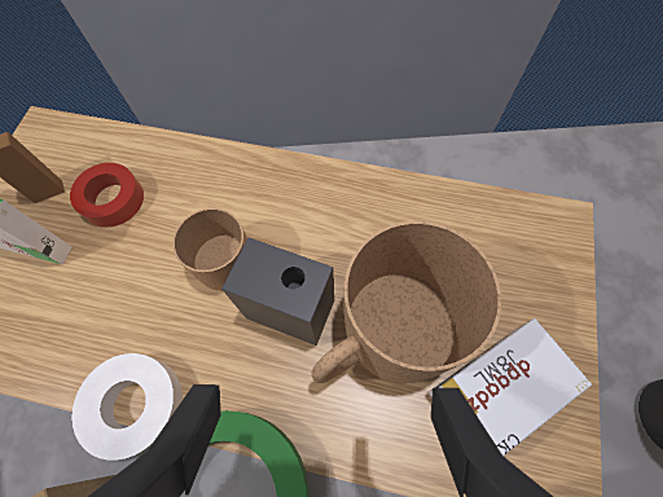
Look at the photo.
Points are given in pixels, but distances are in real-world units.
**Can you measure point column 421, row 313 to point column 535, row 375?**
9 cm

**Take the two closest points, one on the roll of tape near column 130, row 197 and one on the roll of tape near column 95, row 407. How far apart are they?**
12 cm

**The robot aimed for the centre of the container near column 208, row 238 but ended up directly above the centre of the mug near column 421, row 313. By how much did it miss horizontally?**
16 cm

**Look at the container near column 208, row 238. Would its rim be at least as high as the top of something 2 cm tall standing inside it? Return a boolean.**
true

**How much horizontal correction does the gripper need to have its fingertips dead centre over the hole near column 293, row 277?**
9 cm

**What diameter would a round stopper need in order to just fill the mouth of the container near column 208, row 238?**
5 cm

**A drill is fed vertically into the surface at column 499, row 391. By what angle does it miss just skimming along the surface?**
90 deg

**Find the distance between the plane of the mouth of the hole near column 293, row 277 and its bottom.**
3 cm

